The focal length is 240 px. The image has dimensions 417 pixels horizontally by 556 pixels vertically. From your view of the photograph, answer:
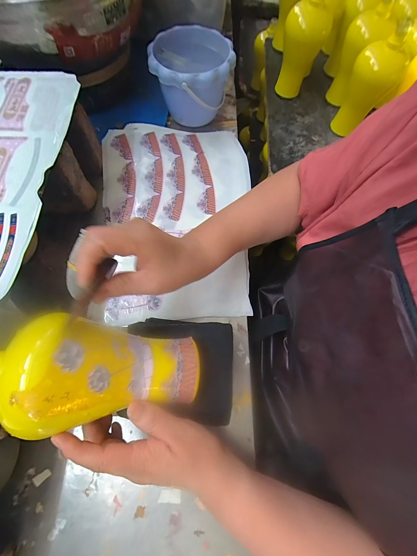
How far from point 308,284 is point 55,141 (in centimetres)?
36.6

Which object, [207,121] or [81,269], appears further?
[207,121]

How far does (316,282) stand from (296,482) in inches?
10.06

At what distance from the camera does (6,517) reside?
0.288 m

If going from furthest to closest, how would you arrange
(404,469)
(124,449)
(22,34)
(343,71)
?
(343,71)
(22,34)
(124,449)
(404,469)

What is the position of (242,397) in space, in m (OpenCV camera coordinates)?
(0.049, 0.173, 0.341)

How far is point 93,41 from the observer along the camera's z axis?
0.376m

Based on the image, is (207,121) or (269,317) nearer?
(269,317)

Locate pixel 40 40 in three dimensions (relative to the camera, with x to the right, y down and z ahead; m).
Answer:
(-0.250, -0.352, 0.350)

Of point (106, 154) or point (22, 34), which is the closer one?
point (22, 34)

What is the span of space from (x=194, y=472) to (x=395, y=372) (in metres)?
0.188

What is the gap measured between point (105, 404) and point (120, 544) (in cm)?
21.5

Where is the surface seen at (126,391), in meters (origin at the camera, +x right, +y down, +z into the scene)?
(-0.075, 0.104, 0.217)

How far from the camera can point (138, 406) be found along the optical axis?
0.736 feet

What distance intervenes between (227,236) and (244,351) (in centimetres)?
18.5

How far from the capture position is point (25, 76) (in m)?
0.356

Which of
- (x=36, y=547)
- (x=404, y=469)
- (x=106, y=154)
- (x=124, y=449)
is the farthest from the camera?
(x=106, y=154)

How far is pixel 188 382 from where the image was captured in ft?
0.785

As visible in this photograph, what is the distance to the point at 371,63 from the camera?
497mm

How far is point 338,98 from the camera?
2.168 ft

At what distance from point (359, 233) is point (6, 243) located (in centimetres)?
37.1

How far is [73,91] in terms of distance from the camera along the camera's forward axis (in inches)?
13.71

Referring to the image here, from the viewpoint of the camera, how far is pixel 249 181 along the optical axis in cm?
46.5
